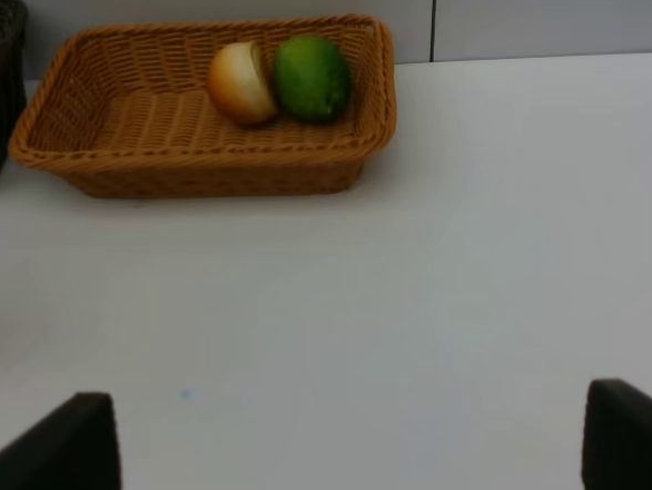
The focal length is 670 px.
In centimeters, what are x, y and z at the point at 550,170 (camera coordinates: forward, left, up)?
(51.2, -17.0, 5.6)

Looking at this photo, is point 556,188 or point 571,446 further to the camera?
point 556,188

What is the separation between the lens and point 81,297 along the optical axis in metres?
0.460

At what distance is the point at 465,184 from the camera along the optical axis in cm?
51.0

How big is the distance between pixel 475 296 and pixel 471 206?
0.279 ft

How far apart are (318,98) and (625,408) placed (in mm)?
444

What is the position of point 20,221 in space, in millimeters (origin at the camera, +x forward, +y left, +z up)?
(519, 234, 18)

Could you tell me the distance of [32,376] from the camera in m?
0.418

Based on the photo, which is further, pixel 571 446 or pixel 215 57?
pixel 215 57

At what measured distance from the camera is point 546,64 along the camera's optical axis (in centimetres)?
61.1

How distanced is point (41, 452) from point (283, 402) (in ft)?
0.985

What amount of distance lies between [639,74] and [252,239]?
0.371m

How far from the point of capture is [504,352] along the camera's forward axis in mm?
403

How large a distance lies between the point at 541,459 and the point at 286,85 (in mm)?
331

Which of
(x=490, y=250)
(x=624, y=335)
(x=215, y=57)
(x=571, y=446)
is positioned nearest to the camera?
(x=571, y=446)

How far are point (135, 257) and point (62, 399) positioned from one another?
0.116 m

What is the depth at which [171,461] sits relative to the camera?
37.2 centimetres

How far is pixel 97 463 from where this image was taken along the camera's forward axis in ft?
0.366

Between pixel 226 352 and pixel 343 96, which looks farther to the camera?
pixel 343 96

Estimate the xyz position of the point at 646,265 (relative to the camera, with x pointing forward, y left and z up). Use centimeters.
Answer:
(44.1, -20.9, -1.3)

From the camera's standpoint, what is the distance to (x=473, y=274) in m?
0.447

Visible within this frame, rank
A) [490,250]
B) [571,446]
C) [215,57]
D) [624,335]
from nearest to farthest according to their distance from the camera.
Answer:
[571,446]
[624,335]
[490,250]
[215,57]

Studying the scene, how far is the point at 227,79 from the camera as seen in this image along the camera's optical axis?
0.522m
